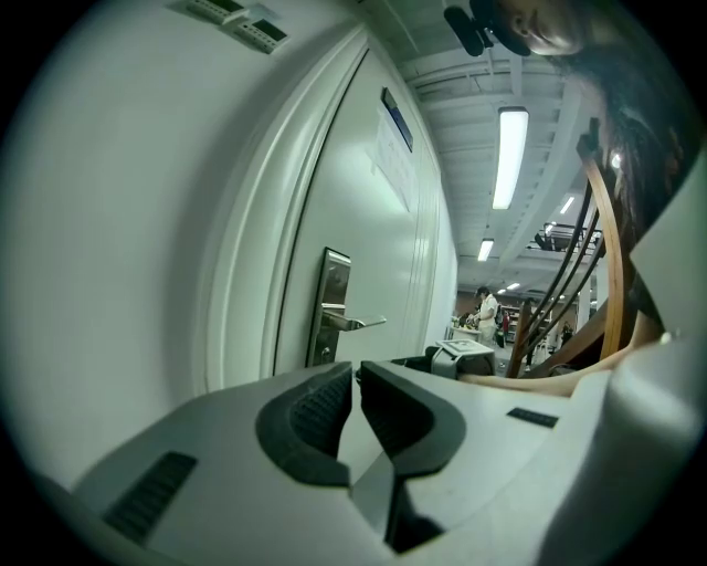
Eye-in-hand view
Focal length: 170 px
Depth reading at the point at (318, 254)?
Approximately 11.1 in.

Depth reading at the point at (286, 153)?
Approximately 7.5 in.

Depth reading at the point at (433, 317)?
Approximately 53.3 in.

